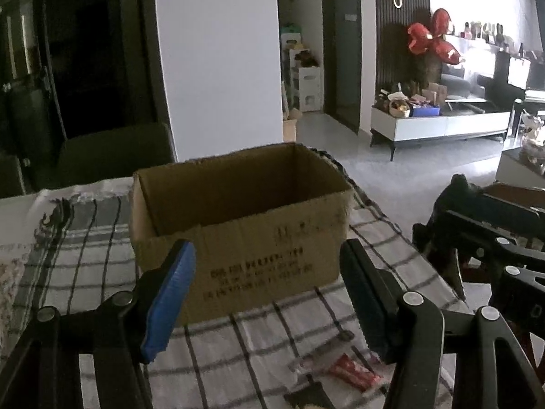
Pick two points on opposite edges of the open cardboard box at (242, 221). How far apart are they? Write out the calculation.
Actual size ≈ 20.2 cm
Edge pixels: (229, 154), (260, 306)
Size in pixels = sqrt((260 - 229)^2 + (306 - 154)^2) = 155 px
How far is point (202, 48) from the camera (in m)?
1.252
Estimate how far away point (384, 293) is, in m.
0.077
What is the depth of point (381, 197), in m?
1.794
